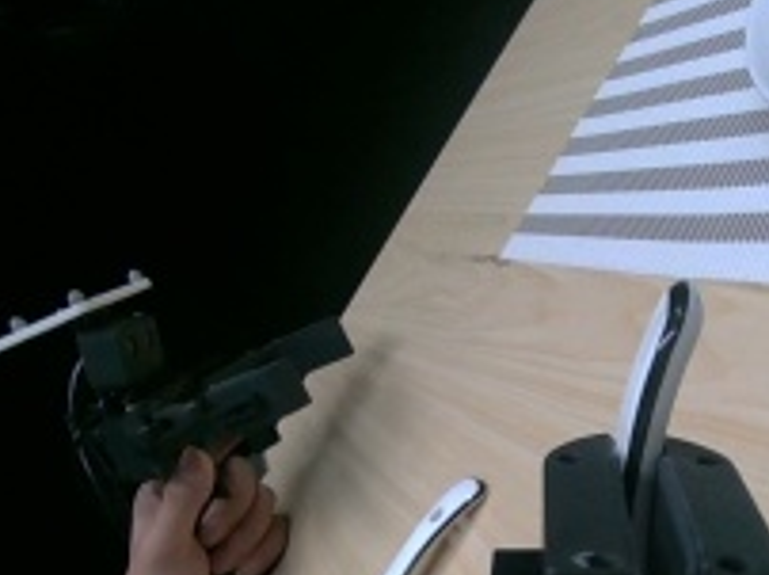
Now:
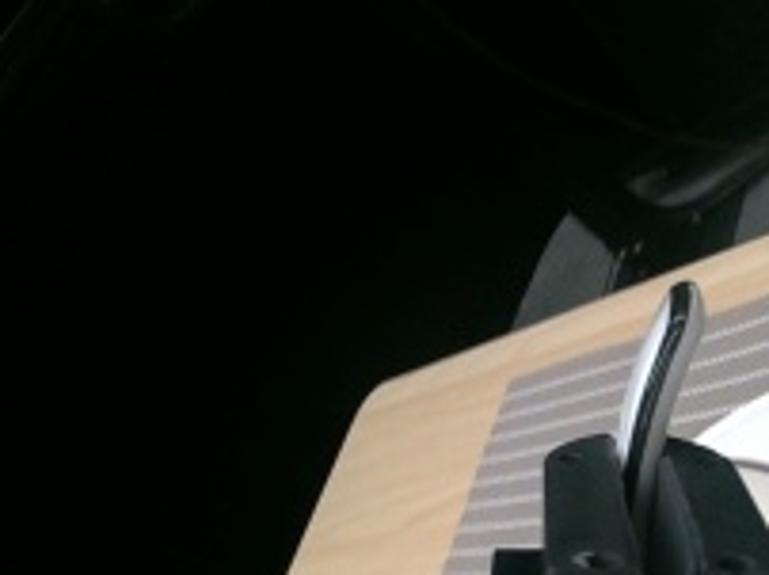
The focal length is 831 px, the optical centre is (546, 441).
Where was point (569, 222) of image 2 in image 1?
out of view
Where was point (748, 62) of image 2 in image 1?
out of view
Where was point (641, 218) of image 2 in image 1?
out of view
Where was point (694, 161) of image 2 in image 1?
out of view
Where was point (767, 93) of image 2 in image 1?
out of view
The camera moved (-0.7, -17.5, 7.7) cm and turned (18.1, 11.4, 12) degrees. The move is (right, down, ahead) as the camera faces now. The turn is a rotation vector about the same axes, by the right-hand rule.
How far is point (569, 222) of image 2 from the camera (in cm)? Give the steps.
Same point in image 1: out of view, so can't triangulate
Depth ≈ 164.2 cm
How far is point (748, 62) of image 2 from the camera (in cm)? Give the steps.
Same point in image 1: out of view, so can't triangulate
Depth ≈ 146.9 cm
